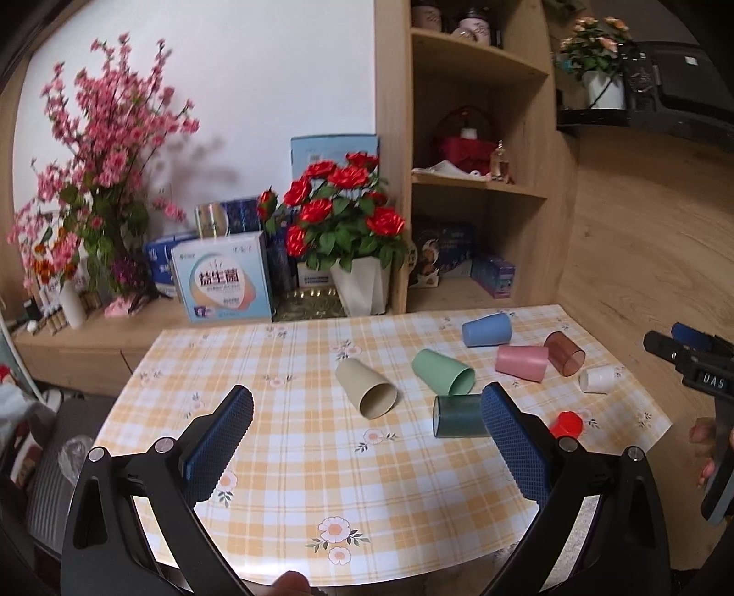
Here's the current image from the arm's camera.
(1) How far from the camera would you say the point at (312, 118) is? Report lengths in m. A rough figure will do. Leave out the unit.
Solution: 0.79
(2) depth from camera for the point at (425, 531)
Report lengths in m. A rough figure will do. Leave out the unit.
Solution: 0.26
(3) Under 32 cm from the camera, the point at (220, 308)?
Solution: No.
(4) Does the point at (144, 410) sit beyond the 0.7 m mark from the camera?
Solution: No.
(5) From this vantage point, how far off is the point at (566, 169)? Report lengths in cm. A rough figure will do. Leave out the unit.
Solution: 59
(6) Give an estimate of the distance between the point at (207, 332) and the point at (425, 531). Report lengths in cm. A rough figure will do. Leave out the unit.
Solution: 67
